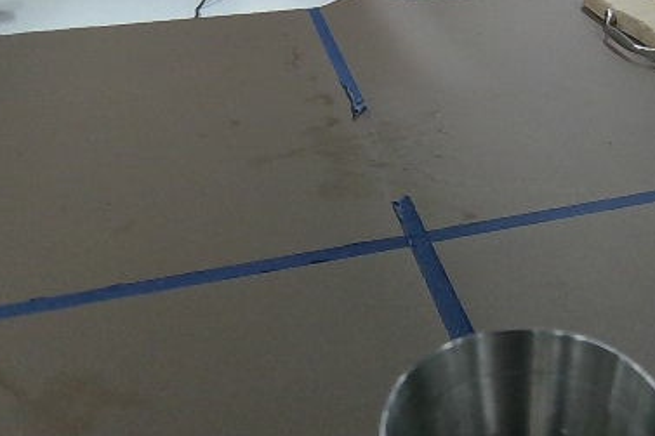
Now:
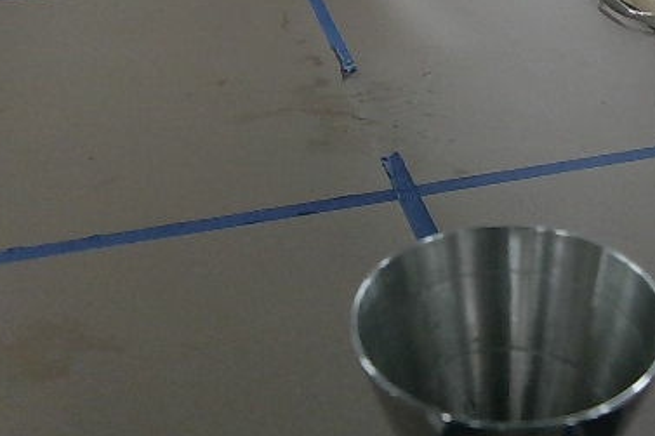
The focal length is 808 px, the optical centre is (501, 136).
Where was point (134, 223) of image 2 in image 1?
[153, 271]
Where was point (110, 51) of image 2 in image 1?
[124, 89]
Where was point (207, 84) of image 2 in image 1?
[221, 124]
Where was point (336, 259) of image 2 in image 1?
[350, 309]
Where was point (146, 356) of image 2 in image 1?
[168, 412]
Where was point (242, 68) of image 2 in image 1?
[254, 107]
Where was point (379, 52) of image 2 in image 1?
[389, 90]
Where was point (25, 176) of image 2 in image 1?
[45, 222]
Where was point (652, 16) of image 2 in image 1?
out of view
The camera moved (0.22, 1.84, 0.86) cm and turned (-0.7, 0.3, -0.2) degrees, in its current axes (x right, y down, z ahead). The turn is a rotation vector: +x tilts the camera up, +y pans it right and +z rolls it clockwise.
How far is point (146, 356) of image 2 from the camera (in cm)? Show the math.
Match in image 1: (168, 412)
Lens distortion: small
With the camera's turn undone = (168, 412) rotated by (0.7, -0.3, 0.2) degrees = (163, 400)
Parallax in y = 400 - 356 = 44 px
Pixels from centre = 400 - 136 = 264 px
Depth = (focal length * move down - pixels from centre * move ahead) / parallax = (808 * 1.84 - 264 * 0.86) / 44 = (1486.72 - 227.04) / 44 = 1259.68 / 44 = 28.6 cm
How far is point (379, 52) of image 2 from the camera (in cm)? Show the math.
Match in image 1: (389, 90)
Lens distortion: small
With the camera's turn undone = (389, 90) rotated by (0.7, -0.3, 0.2) degrees = (385, 80)
Parallax in y = 80 - 52 = 28 px
Pixels from centre = 80 - 136 = -56 px
Depth = (focal length * move down - pixels from centre * move ahead) / parallax = (808 * 1.84 - (-56) * 0.86) / 28 = (1486.72 - (-48.16)) / 28 = 1534.88 / 28 = 54.8 cm
